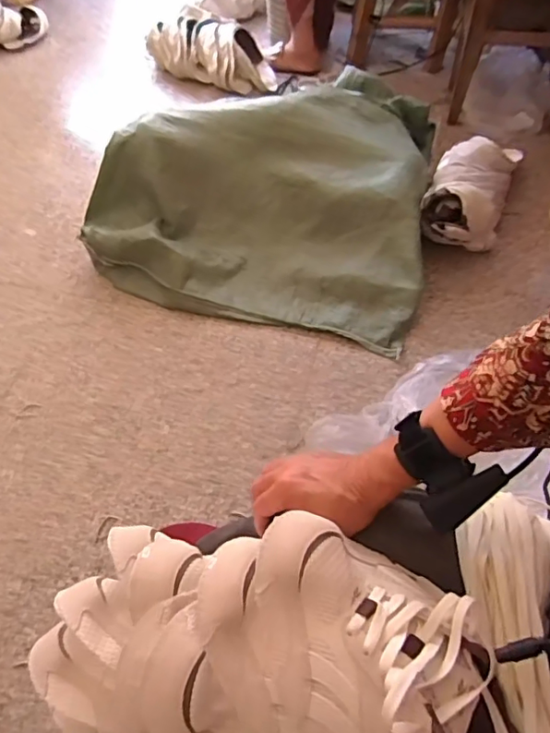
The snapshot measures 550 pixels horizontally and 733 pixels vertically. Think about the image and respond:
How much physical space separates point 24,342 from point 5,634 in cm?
58.4

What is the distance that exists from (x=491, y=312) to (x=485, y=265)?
0.451 feet

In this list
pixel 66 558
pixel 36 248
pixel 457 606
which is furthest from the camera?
pixel 36 248

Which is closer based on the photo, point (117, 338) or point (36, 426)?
point (36, 426)

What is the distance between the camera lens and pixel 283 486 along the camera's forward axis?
1.515ft

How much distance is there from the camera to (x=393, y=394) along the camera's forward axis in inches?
40.18

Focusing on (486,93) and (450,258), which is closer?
(450,258)

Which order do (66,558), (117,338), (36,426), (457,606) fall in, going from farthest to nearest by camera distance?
1. (117,338)
2. (36,426)
3. (66,558)
4. (457,606)

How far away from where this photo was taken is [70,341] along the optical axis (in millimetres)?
1163

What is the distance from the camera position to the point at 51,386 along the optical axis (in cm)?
109.7

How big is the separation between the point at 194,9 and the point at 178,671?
1.997 metres

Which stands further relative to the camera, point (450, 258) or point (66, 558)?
point (450, 258)

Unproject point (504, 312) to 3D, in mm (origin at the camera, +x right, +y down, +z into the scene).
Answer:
(495, -117, 1164)

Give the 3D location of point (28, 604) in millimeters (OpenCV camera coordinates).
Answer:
(-392, 377, 855)

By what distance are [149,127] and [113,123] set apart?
539 millimetres

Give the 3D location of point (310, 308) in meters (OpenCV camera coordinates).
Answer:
(0.078, -0.126, 1.178)

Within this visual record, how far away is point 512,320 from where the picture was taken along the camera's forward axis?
1.151 metres

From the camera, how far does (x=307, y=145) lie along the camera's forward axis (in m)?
1.211

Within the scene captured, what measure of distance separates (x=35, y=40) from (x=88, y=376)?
1524 millimetres

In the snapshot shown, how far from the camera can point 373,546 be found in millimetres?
451

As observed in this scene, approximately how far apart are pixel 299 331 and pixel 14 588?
0.696 m

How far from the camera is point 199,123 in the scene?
1226 mm

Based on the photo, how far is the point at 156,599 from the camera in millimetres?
392
